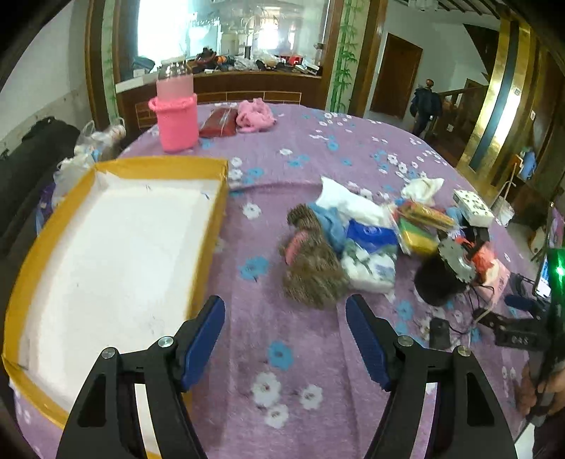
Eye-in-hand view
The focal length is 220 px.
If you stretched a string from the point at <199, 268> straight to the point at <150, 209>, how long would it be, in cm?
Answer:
14.5cm
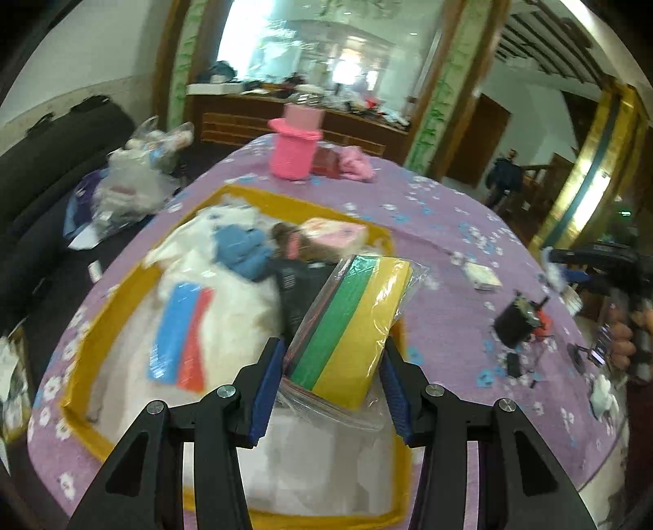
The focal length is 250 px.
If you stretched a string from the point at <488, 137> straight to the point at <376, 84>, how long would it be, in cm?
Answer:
408.1cm
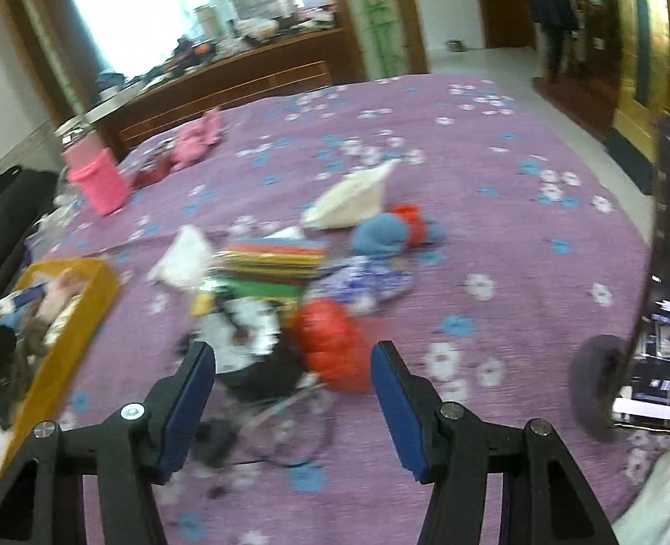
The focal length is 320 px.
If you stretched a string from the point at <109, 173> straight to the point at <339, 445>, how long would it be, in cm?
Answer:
54.1cm
